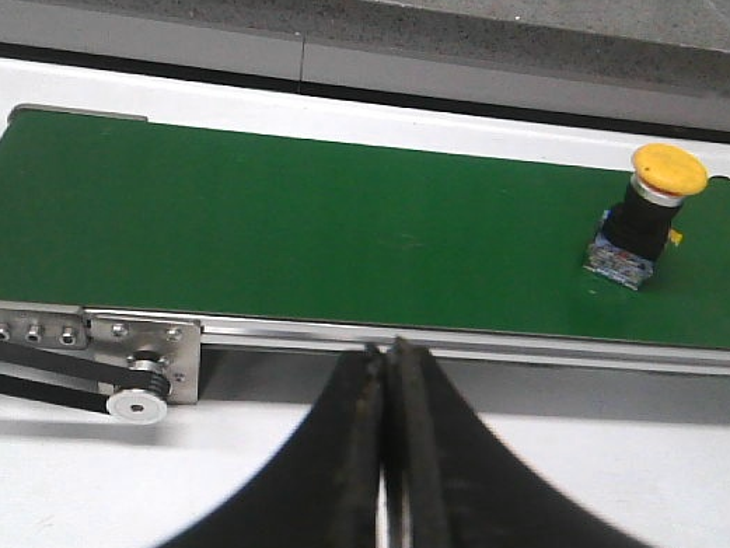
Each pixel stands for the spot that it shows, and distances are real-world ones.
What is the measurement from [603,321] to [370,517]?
0.31m

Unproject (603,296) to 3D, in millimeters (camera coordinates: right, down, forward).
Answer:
(131, 12, 376)

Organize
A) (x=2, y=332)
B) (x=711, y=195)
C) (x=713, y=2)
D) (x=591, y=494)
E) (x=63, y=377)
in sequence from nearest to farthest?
(x=2, y=332), (x=63, y=377), (x=591, y=494), (x=711, y=195), (x=713, y=2)

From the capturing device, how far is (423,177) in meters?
0.43

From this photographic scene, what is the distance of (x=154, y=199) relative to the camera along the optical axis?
379mm

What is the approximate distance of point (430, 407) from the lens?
0.315ft

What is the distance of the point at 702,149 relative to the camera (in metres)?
0.62

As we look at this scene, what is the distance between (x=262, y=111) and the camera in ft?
1.86

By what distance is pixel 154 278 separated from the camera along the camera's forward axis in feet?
1.12

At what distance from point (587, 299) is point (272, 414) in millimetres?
182

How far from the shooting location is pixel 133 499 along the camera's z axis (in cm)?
33.6

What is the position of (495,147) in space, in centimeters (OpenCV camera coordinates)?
(11.2, -10.8, 58.3)

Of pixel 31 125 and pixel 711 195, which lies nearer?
pixel 31 125

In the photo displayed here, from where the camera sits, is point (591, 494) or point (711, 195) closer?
point (591, 494)

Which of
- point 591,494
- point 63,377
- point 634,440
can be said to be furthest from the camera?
point 634,440

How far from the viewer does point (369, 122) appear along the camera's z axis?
57.9cm

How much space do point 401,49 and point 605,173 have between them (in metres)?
0.21

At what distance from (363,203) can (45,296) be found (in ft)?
0.57

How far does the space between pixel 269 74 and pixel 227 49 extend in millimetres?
41

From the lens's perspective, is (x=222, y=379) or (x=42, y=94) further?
(x=42, y=94)

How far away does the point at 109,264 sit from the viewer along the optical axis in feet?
1.12

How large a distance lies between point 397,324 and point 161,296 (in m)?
0.12

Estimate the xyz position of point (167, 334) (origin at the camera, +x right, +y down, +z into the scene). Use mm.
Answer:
(-94, 28, 332)
